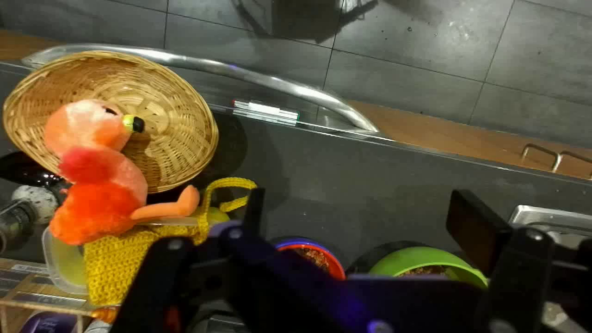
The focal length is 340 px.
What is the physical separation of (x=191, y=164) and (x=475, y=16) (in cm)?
120.4

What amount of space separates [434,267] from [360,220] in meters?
0.14

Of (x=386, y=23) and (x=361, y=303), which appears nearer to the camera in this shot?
(x=361, y=303)

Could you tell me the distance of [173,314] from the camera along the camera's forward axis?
81 millimetres

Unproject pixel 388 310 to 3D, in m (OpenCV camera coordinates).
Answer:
(0.021, 0.032, 0.076)

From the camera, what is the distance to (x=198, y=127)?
1.459 feet

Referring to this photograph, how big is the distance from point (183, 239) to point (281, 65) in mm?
1202

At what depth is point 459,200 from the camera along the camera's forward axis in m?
0.15

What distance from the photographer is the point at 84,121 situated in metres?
0.41

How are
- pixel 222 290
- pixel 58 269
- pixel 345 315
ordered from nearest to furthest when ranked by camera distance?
1. pixel 345 315
2. pixel 222 290
3. pixel 58 269

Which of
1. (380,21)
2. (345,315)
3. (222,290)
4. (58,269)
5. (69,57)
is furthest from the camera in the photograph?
(380,21)

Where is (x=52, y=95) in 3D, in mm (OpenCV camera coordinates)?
(-303, -89, 422)

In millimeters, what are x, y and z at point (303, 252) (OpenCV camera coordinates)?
(9, 129, 512)

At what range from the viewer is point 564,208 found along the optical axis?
1.692 feet

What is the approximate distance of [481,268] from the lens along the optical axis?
0.14 metres

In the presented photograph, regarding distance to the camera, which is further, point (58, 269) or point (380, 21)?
point (380, 21)

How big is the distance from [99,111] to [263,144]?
20.9cm

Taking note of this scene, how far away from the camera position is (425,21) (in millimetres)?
1206

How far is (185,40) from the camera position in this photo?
3.949 ft

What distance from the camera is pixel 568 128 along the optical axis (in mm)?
1352

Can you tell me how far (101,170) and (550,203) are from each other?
62.0 centimetres

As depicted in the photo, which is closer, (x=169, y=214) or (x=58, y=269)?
(x=169, y=214)

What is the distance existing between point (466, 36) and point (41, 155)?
131.1 cm
